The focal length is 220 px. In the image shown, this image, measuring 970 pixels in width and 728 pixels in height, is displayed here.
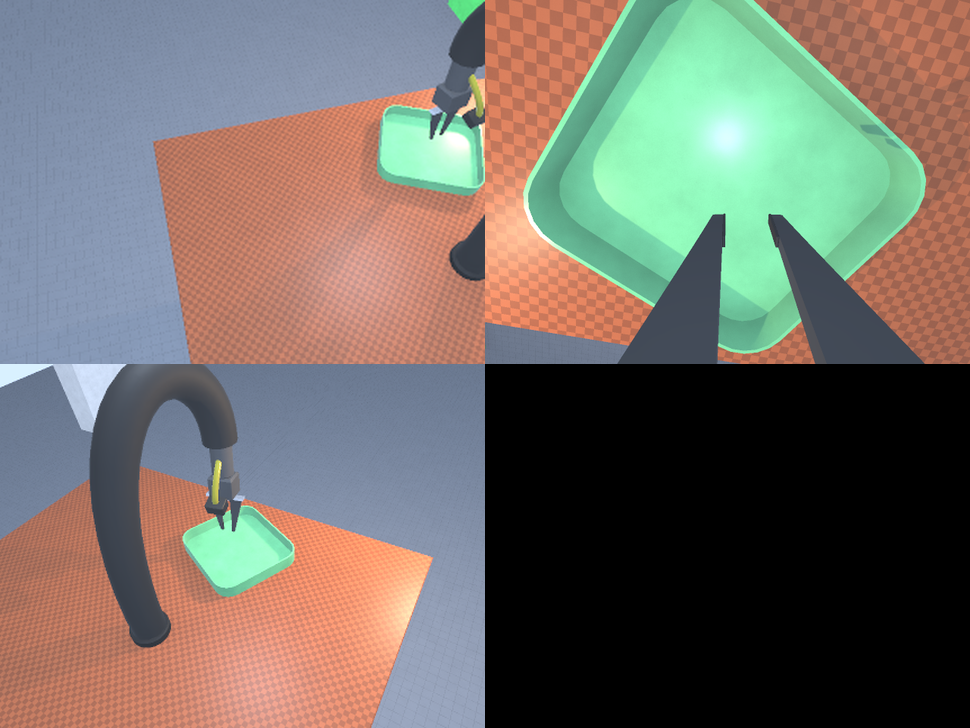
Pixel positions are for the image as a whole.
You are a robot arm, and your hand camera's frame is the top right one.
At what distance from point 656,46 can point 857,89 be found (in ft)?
0.534

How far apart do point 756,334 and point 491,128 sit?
0.993 ft

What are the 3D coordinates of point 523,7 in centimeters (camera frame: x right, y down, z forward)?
(-15.2, -13.0, 16.1)

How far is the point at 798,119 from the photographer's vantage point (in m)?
0.178

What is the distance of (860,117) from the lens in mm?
156

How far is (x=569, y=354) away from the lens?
1.199 m

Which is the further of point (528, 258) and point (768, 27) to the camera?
point (528, 258)

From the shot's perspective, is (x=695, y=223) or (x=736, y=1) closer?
(x=736, y=1)

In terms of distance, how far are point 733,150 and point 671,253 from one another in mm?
116

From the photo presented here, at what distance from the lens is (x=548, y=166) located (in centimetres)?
16.5

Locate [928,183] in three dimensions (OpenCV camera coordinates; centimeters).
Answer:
(18.1, 0.2, 19.5)

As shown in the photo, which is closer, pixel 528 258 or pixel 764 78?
pixel 764 78

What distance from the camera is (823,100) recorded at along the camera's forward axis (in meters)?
0.175

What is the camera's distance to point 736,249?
20.9 centimetres

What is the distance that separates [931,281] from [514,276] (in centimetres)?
42.6

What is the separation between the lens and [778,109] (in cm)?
17.6

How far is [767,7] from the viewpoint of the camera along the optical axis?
6.34 inches
